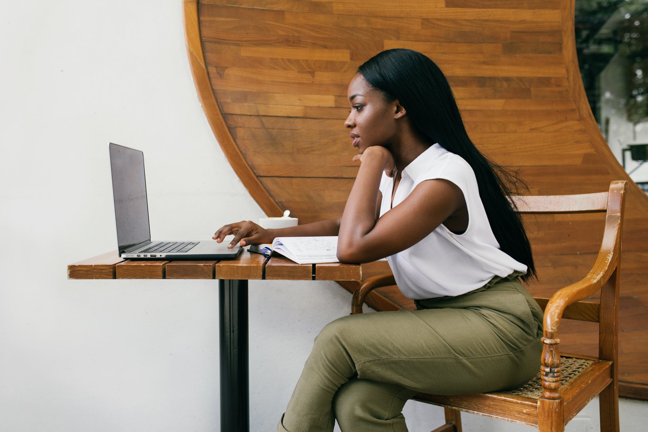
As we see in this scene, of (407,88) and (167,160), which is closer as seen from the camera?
(407,88)

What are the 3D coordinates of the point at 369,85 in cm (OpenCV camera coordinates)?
(11, -33, 125)

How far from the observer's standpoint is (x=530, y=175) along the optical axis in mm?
1922

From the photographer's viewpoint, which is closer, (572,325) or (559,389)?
(559,389)

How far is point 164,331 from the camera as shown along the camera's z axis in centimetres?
182

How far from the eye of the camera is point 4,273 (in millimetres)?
1770

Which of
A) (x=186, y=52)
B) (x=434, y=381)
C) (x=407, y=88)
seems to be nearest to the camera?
(x=434, y=381)

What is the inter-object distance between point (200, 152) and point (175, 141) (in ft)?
0.32

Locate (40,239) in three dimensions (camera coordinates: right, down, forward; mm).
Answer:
(-1000, 84, 1772)

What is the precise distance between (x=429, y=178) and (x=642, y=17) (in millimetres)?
1712

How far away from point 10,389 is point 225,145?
116 cm

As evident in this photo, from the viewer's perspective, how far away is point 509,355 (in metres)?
1.06

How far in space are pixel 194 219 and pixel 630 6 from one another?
6.59ft

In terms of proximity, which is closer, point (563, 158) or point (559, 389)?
point (559, 389)

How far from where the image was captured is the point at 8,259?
1.77m

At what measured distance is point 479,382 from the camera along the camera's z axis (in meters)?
1.04

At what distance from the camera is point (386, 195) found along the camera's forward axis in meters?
1.43

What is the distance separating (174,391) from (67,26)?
1.35 meters

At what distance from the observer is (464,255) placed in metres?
1.15

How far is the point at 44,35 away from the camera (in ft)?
5.73

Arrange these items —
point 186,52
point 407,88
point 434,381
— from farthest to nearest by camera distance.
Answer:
point 186,52
point 407,88
point 434,381

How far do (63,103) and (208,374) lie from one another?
42.9 inches

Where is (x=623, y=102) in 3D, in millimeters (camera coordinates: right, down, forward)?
(1253, -475, 2096)
